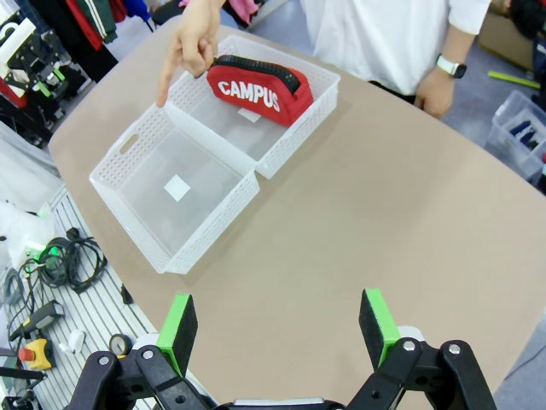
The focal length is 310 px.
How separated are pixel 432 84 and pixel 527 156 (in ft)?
3.75

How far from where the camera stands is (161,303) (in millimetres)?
489

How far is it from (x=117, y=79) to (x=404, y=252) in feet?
2.85

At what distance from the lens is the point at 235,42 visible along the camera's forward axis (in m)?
0.60

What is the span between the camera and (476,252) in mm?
398

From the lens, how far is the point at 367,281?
427 mm

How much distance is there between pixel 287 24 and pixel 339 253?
2.20 m

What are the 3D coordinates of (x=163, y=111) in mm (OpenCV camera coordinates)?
(-225, -204, 589)

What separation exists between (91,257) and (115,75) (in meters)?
0.54

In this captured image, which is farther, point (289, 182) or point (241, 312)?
point (289, 182)

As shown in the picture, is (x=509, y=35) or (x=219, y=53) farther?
(x=509, y=35)

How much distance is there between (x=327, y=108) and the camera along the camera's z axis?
51.6cm

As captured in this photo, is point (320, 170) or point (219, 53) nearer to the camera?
point (320, 170)

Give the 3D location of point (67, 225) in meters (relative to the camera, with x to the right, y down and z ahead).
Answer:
(-0.622, 0.045, 0.799)

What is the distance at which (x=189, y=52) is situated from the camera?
402 mm

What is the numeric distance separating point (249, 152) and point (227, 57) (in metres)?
0.19

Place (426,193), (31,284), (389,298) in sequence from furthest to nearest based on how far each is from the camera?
1. (31,284)
2. (426,193)
3. (389,298)

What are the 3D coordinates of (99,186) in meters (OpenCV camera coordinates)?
(-0.339, -0.047, 0.540)

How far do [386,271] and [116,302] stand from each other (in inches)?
24.02

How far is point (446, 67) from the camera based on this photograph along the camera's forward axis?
0.50 metres

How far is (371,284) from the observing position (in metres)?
0.42

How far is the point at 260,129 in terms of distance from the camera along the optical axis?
0.57 meters

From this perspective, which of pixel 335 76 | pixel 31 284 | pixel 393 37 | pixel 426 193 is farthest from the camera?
pixel 31 284
